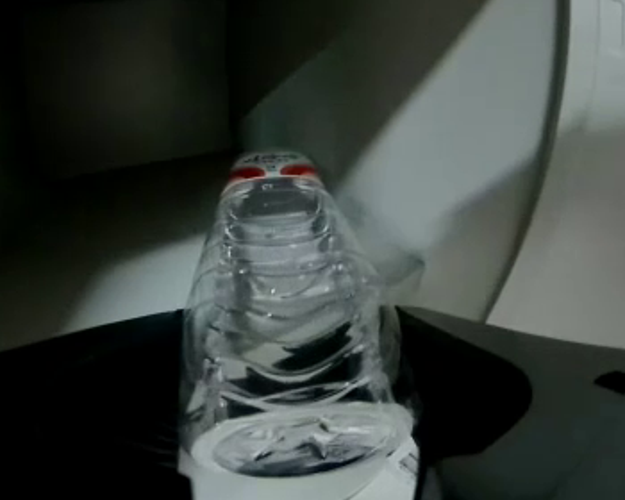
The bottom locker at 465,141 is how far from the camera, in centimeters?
11.5
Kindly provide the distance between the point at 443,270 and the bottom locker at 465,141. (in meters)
0.072
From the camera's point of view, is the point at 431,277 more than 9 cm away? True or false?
True
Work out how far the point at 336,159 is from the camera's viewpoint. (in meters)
0.196
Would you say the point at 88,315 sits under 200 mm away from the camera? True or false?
True
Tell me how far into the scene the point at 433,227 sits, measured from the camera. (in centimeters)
14.8
